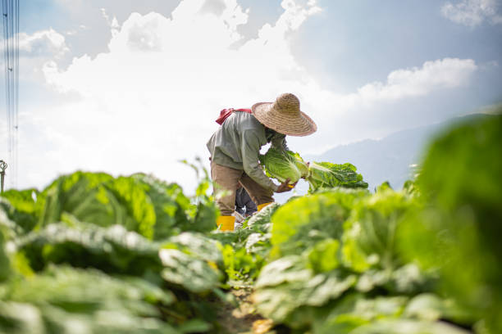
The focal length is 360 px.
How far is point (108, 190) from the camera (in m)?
0.991
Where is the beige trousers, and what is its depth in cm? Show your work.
Pixel: (230, 187)
Edges: (211, 178), (273, 200)
Span in pixels = √((273 − 211)² + (200 − 178)²) = 66 px
True span ≈ 48.8 cm
Distance from the camera = focal length × true span / span in pixels = 360 × 48.8 / 66 = 266.2 cm
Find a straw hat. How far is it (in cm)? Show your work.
Pixel: (285, 116)
Edges: (253, 105), (317, 128)
Span in pixels = √((317 − 253)² + (128 − 105)²) = 68 px
True span ≈ 45.5 cm
Distance from the camera = focal length × true span / span in pixels = 360 × 45.5 / 68 = 240.9 cm
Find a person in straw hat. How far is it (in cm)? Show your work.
Pixel: (247, 149)
Edges: (217, 223), (286, 93)
Span in pixels = √((286 − 217)² + (223 − 93)²) = 147 px
True span ≈ 103.3 cm
Distance from the camera = focal length × true span / span in pixels = 360 × 103.3 / 147 = 253.0 cm
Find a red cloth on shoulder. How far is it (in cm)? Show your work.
Pixel: (228, 114)
Edges: (216, 120), (250, 109)
Span in pixels = √((250 − 216)² + (120 − 109)²) = 36 px
True span ≈ 27.4 cm
Distance from the camera = focal length × true span / span in pixels = 360 × 27.4 / 36 = 274.0 cm
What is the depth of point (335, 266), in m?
0.935
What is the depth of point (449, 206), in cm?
71.0
